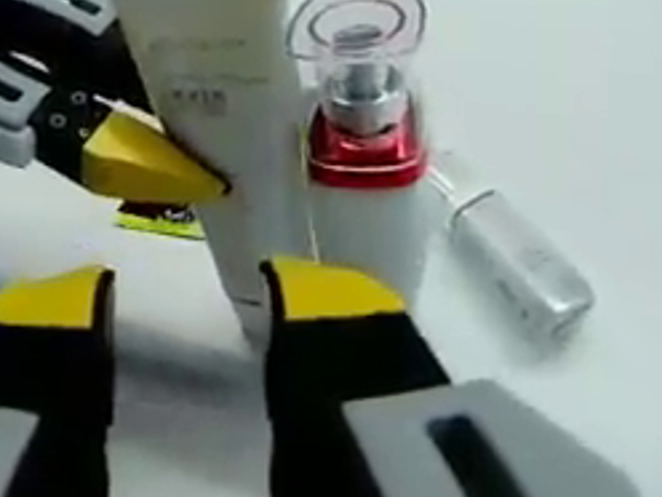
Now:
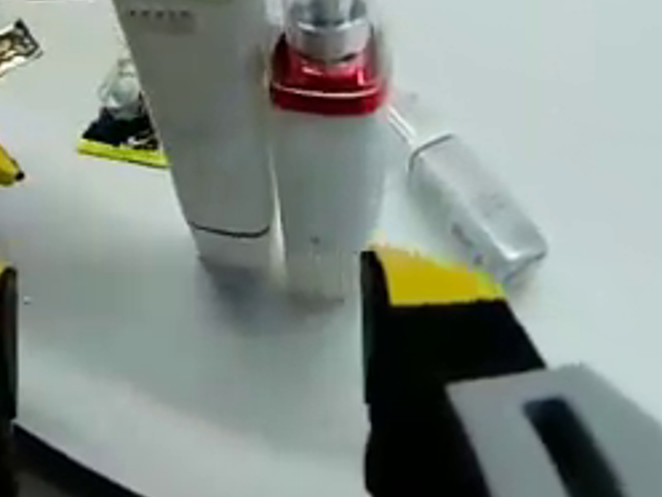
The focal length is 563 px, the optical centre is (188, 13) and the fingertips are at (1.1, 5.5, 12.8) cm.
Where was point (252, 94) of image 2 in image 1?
[289, 170]
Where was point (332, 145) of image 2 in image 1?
[373, 214]
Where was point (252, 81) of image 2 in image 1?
[289, 157]
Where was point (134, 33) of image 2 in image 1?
[169, 113]
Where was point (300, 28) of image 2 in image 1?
[335, 102]
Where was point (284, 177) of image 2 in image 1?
[325, 247]
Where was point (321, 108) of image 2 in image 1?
[362, 182]
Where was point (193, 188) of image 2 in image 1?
[233, 262]
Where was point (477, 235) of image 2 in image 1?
[522, 290]
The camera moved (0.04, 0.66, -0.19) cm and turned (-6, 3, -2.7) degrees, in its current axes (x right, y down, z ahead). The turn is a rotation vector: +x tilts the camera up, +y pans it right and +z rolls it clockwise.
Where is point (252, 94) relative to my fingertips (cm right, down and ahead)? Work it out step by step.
Match in image 1: (289, 170)
Lens distortion: too large to triangulate
Depth by eye ≈ 18.6 cm
Right of the camera = (x - centre x) * depth / focal length = (252 - 188) * 18.6 / 563 = 2.1 cm
Down from the camera = (y - centre y) * depth / focal length = (94 - 13) * 18.6 / 563 = 2.7 cm
Offset = (right, down, depth) - fingertips = (2.1, 2.7, 18.6) - (1.1, 5.5, 12.8) = (1.0, -2.8, 5.8) cm
Is that point where the fingertips would close? no
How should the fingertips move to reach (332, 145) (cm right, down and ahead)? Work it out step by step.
Match in image 1: (373, 214)
Lens distortion: too large to triangulate
Depth by eye ≈ 17.0 cm
Right of the camera ≈ 4.5 cm
Down from the camera ≈ 4.2 cm
Offset = (right, down, depth) - fingertips = (4.5, 4.2, 17.0) - (1.1, 5.5, 12.8) = (3.4, -1.3, 4.2) cm
Is that point where the fingertips would close? no
